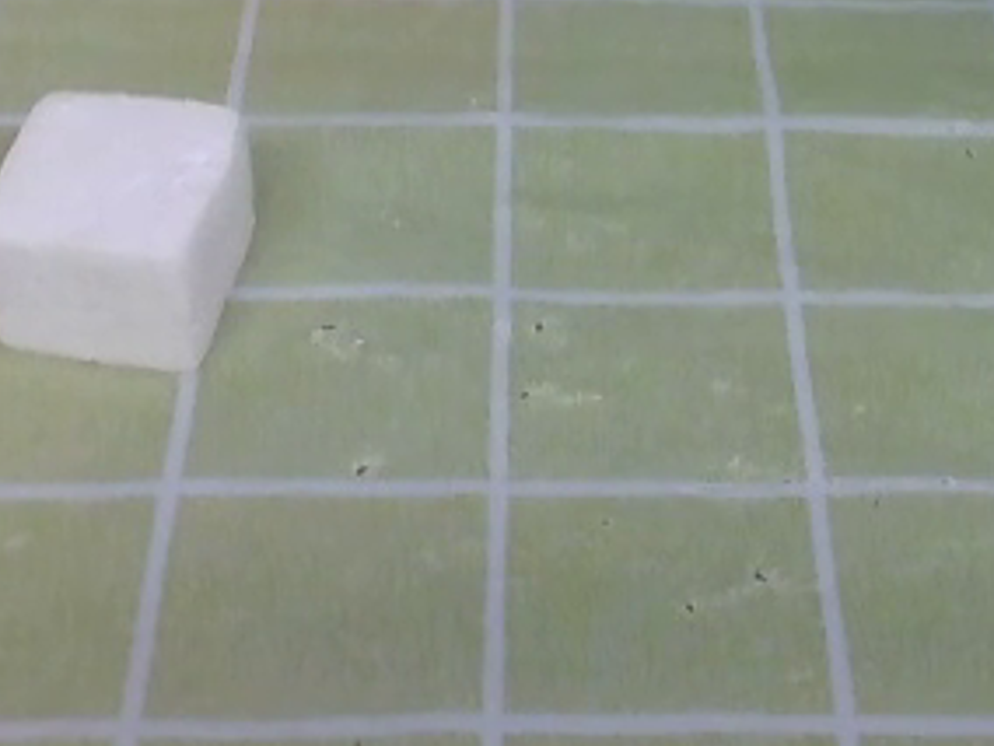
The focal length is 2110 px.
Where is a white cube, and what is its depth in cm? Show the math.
Position in the image: (113, 229)
Edges: (96, 363), (130, 96)
Span in pixels = sqrt((130 - 96)^2 + (363 - 96)^2) = 269 px
Actual span: about 4.4 cm
Depth = focal length * actual span / span in pixels = 2110 * 4.4 / 269 = 34.5 cm
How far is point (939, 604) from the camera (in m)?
0.318
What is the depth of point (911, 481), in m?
0.335
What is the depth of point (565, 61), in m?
0.413
